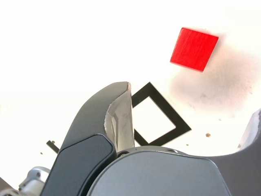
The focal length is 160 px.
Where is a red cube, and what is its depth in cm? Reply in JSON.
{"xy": [194, 48], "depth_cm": 17.8}
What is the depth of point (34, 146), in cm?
38.8
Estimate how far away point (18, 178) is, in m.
0.468
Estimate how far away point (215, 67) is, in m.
0.215
